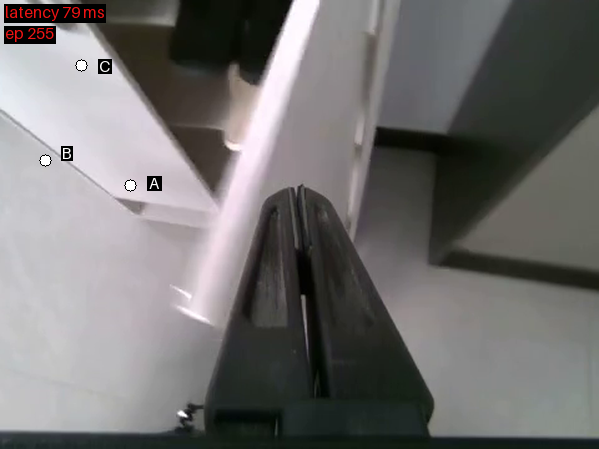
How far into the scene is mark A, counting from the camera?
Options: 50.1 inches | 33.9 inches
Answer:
33.9 inches
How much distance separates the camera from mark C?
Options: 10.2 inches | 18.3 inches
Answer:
18.3 inches
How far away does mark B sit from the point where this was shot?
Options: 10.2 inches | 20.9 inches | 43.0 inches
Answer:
43.0 inches
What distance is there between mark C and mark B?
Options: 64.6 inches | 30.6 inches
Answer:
30.6 inches
